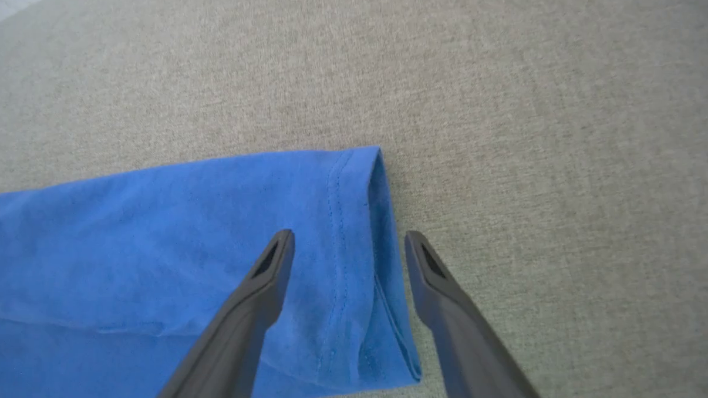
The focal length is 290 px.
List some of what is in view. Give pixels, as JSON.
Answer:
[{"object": "stitched hem", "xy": [351, 226]}]

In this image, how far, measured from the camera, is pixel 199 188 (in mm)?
156

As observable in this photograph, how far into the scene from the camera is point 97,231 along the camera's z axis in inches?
6.46

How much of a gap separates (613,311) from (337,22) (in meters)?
0.209

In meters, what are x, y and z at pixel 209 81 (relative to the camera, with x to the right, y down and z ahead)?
(-0.093, -0.076, 0.183)

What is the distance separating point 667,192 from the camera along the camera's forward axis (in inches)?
4.96

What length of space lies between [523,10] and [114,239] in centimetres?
27.0

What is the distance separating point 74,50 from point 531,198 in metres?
0.356

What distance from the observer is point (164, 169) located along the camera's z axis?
16.5cm

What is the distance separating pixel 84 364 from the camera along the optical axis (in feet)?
0.502

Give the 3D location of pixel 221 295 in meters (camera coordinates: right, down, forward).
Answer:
(-0.067, 0.049, 0.143)

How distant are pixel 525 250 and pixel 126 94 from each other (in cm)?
26.2

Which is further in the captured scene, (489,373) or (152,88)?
(152,88)

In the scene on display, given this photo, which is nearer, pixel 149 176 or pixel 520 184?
pixel 520 184

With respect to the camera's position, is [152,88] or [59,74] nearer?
[152,88]

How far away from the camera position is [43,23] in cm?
27.4

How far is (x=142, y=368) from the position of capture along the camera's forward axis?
14.8cm

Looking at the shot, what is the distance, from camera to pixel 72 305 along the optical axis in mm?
157
